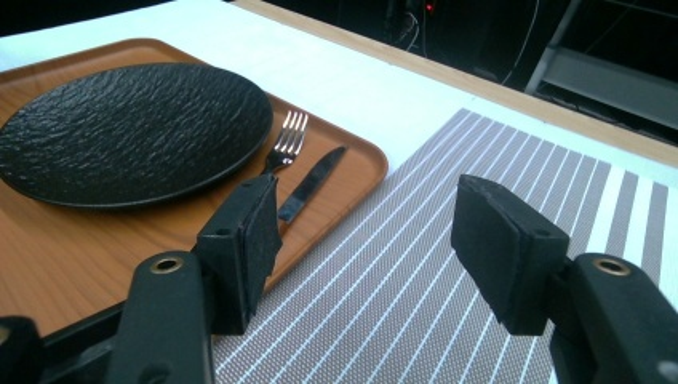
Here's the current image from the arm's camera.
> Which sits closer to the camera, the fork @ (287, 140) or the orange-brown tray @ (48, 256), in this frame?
The orange-brown tray.
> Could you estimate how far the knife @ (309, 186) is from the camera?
26.9 centimetres.
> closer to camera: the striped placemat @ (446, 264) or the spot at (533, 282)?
The spot at (533, 282).
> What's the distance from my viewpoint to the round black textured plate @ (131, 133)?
29.7 centimetres.
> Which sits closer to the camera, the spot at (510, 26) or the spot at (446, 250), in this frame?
The spot at (446, 250).
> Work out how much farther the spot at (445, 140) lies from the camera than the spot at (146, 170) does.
7.6 centimetres.
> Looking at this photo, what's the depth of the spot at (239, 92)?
33.9 centimetres.
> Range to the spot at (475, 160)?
31.8 centimetres.
